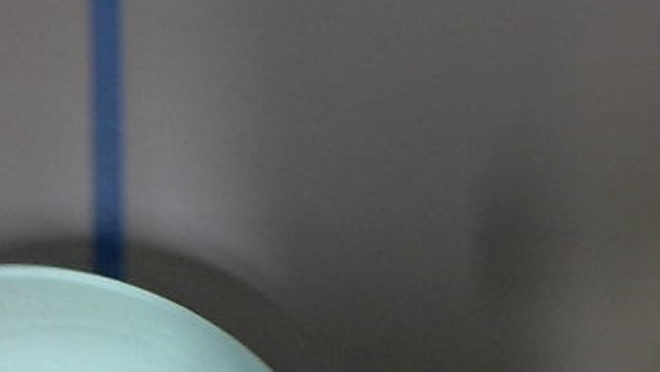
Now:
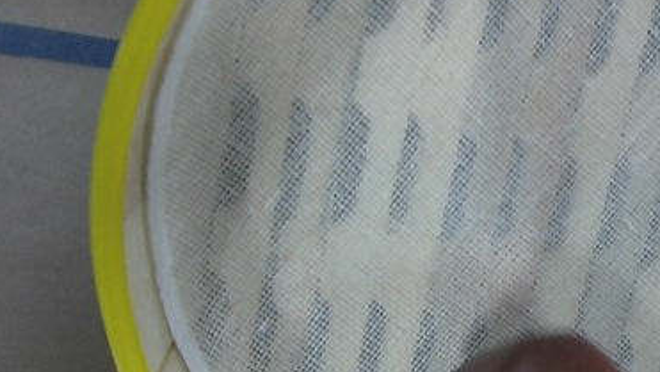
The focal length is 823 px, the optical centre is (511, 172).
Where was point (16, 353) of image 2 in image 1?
out of view
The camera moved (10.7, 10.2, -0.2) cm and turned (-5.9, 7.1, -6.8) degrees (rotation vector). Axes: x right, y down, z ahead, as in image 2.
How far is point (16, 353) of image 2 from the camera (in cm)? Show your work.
In image 1: out of view, so can't triangulate
Depth by eye ≈ 30.3 cm
